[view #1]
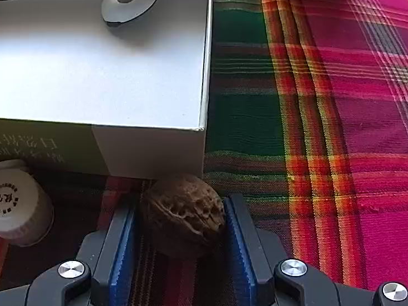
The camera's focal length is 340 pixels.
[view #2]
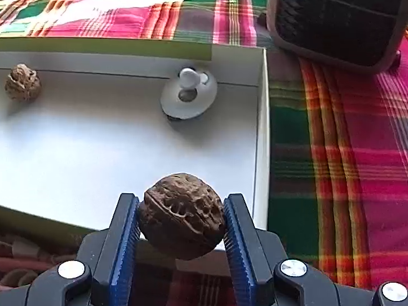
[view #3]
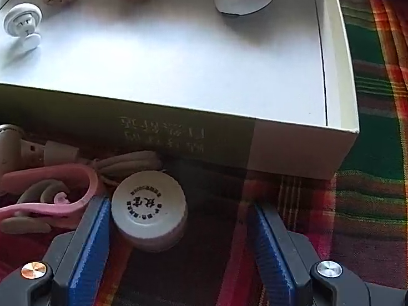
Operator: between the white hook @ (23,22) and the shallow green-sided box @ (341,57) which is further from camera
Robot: the white hook
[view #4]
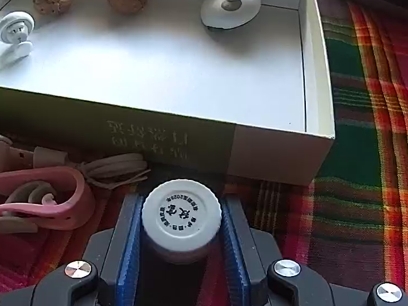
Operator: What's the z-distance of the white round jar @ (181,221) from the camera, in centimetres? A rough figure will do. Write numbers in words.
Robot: eleven centimetres
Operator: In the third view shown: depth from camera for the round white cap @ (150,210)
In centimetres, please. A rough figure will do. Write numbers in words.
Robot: eleven centimetres
